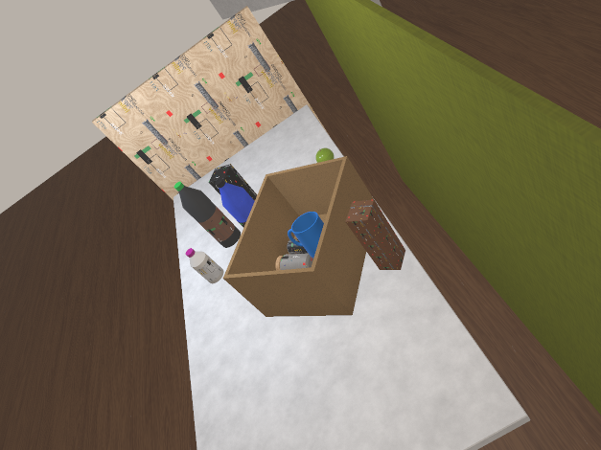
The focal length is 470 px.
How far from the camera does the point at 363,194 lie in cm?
143.5

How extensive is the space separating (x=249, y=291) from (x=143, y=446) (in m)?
1.52

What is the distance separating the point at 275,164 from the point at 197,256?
567 mm

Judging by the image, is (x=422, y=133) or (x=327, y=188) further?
(x=327, y=188)

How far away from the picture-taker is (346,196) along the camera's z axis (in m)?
1.34

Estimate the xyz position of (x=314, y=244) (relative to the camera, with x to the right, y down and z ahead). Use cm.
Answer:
(3.9, 5.3, 127.2)

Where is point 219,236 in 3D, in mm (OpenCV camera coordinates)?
(-299, 40, 1727)

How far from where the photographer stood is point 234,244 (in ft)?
5.79

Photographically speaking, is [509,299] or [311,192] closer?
[311,192]

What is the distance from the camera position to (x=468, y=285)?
1.99 m

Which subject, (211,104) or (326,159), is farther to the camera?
(211,104)

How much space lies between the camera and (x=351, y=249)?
4.342ft

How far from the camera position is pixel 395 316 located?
3.974 feet

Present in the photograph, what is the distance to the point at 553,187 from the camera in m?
0.74

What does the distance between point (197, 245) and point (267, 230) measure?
507 millimetres

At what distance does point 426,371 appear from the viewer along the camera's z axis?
3.538ft

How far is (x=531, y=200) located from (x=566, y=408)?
1.02 metres
